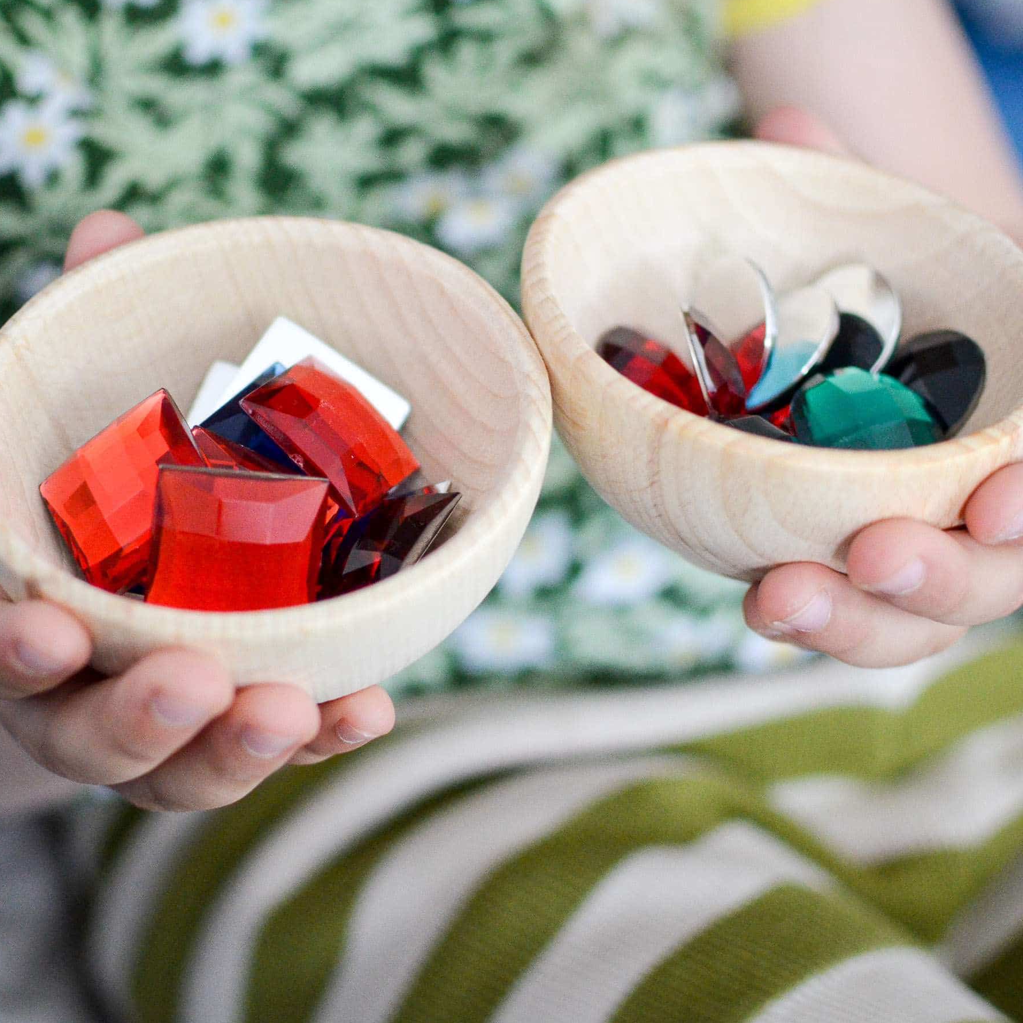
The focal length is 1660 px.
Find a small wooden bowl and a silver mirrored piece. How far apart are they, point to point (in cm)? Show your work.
Small wooden bowl: pixel (225, 317), depth ≈ 26.8 cm
Silver mirrored piece: pixel (796, 343), depth ≈ 27.0 cm
Gap across the image ≈ 9.3 cm
Depth gap = 27.0 − 26.8 = 0.2 cm
Distance = √(gap across the image² + depth gap²) = √(9.3² + 0.2²) = 9.3 cm
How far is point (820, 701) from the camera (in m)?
0.36
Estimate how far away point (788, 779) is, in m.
0.36
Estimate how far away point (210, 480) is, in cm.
22.6
